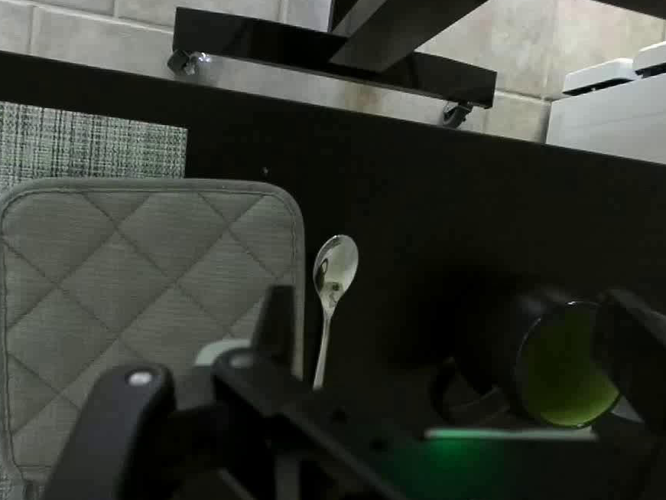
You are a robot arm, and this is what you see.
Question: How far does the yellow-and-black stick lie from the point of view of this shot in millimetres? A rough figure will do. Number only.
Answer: Not in this picture

